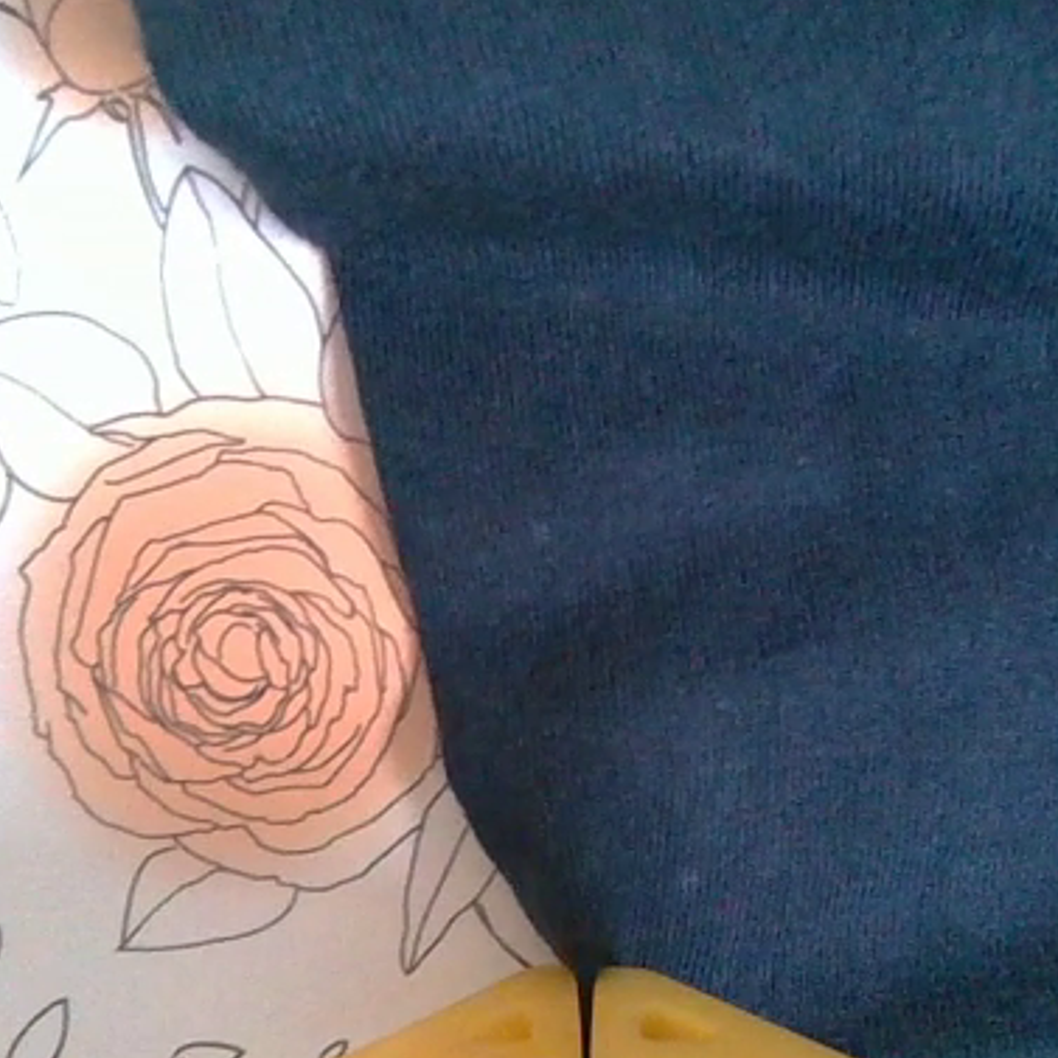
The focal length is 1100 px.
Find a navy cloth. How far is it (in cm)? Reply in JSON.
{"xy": [907, 357], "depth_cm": 9.5}
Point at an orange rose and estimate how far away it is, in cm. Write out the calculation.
Position in the image: (223, 644)
Edge pixels: (166, 416), (269, 876)
Apparent size = √((269 - 166)² + (876 - 416)²) = 471 px
True size ≈ 4.0 cm
Depth = focal length · true size / apparent size = 1100 · 4.0 / 471 = 9.3 cm
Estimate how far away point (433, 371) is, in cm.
9.3
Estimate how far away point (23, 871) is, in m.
0.09
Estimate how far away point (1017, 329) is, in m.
0.10
